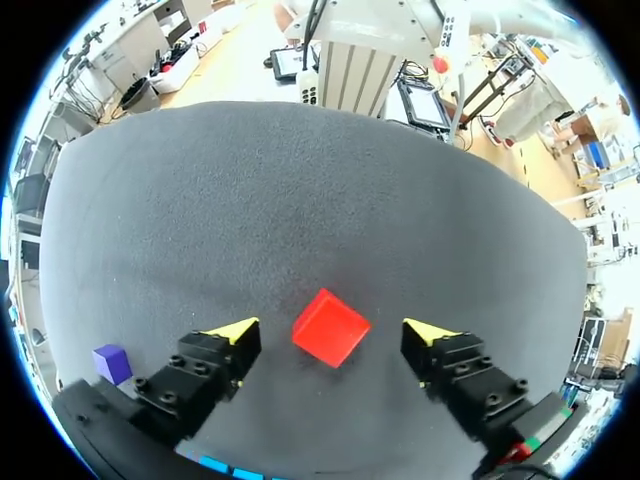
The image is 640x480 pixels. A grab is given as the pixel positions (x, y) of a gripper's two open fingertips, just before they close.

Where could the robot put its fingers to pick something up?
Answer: [[293, 296], [361, 347]]

